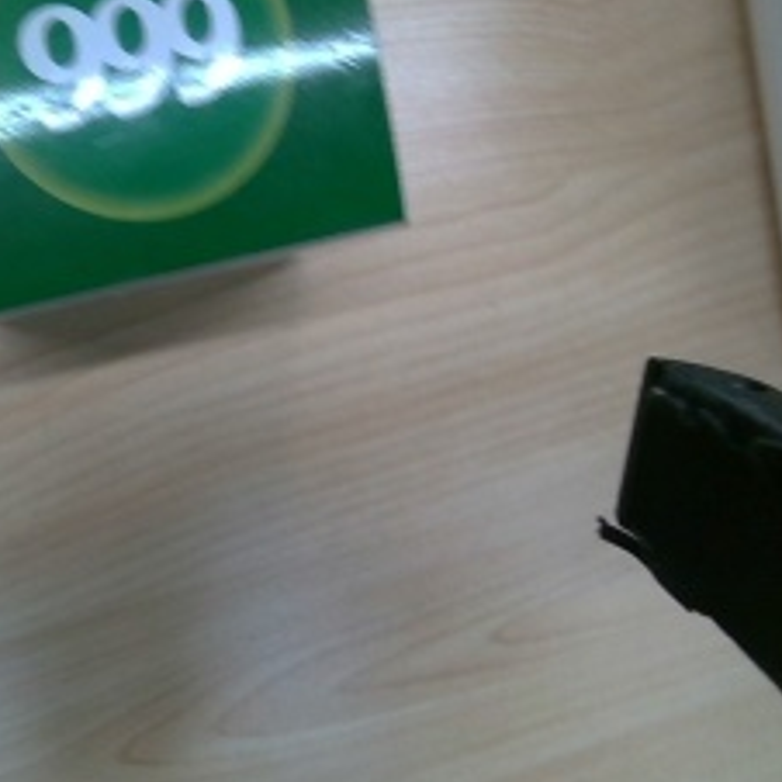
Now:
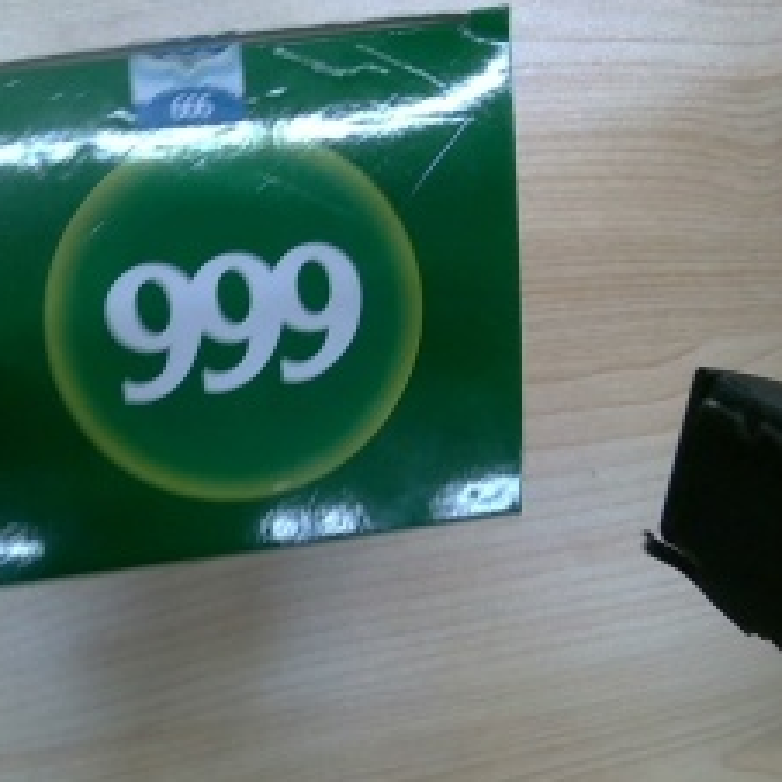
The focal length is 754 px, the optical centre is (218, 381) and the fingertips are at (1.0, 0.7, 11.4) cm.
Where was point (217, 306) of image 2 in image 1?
[116, 41]
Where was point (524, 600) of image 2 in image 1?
[453, 436]
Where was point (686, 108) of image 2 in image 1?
out of view
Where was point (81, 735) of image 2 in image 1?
[45, 621]
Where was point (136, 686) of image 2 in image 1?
[95, 564]
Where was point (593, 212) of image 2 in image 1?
[455, 68]
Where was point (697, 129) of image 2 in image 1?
out of view
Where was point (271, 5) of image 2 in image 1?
out of view
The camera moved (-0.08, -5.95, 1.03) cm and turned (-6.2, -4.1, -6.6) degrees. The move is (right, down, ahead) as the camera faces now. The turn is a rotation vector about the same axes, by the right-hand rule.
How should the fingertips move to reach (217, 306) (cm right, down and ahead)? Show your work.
Same point in image 1: (116, 41)
Lens distortion: small
With the camera's turn undone = (116, 41) rotated by (6.2, 4.1, 6.6) degrees = (213, -67)
Shift in y = -67 - 306 = -373 px
Pixels from centre = -67 - 381 = -448 px
Depth = (focal length · move down - pixels from centre · move ahead) / shift = (754 · (-5.95) - (-448) · 1.03) / (-373) = (-4486.3 - (-461.44)) / (-373) = -4024.86 / (-373) = 10.8 cm
Right of the camera = (x - centre x) · depth / focal length = (217 - 218) · 10.8 / 754 = 0.0 cm
Down from the camera = (y - centre y) · depth / focal length = (306 - 381) · 10.8 / 754 = -1.1 cm
Offset = (right, down, depth) - fingertips = (0.0, -1.1, 10.8) - (1.0, 0.7, 11.4) = (-1.0, -1.8, -0.6) cm
Between the fingers? no
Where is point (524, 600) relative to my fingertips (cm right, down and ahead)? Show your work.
Same point in image 1: (453, 436)
Lens distortion: small
With the camera's turn undone = (453, 436) rotated by (6.2, 4.1, 6.6) degrees = (509, 385)
Shift in y = 385 - 600 = -215 px
Pixels from centre = 385 - 381 = 4 px
Depth = (focal length · move down - pixels from centre · move ahead) / shift = (754 · (-5.95) - 4 · 1.03) / (-215) = (-4486.3 - 4.12) / (-215) = -4490.42 / (-215) = 20.9 cm
Right of the camera = (x - centre x) · depth / focal length = (524 - 218) · 20.9 / 754 = 8.5 cm
Down from the camera = (y - centre y) · depth / focal length = (600 - 381) · 20.9 / 754 = 6.1 cm
Offset = (right, down, depth) - fingertips = (8.5, 6.1, 20.9) - (1.0, 0.7, 11.4) = (7.5, 5.4, 9.5) cm
Between the fingers? no
